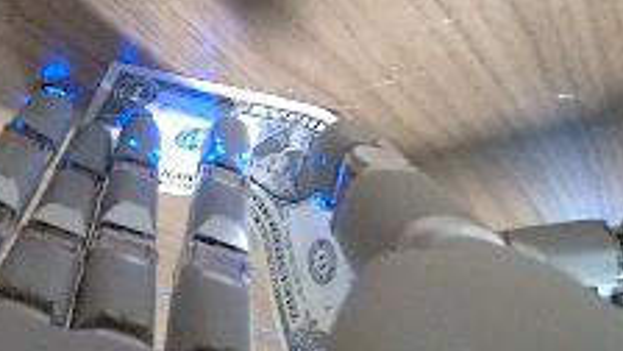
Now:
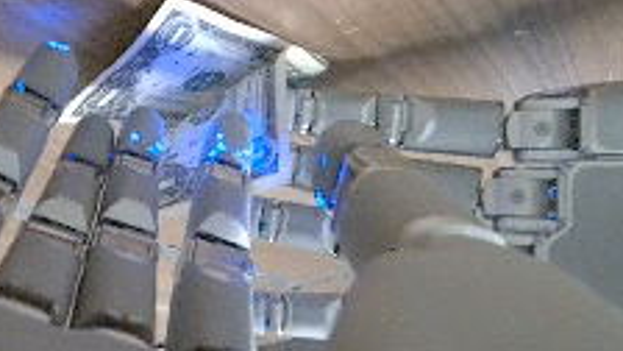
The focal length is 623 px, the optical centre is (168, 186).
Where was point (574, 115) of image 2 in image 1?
moved
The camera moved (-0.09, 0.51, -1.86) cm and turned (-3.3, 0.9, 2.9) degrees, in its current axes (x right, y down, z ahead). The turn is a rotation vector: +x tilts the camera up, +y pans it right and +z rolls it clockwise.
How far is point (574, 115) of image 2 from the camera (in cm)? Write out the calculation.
Same point in image 1: it moved, so can't triangulate
Depth by eye ≈ 19.5 cm
